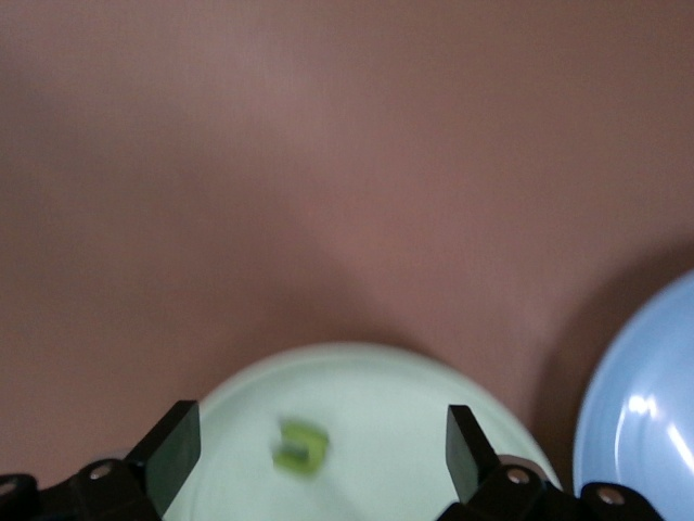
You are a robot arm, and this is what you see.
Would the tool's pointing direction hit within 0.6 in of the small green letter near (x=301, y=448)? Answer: No
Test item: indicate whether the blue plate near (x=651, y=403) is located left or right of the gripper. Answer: right
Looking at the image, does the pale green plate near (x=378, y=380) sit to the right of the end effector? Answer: Yes
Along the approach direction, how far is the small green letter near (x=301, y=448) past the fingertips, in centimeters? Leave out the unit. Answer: 4.1
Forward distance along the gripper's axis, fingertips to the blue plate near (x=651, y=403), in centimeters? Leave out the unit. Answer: 2.9
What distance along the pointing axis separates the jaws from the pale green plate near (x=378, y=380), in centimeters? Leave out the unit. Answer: 4.0
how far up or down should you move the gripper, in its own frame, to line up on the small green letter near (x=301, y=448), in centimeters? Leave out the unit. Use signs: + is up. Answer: -3.2
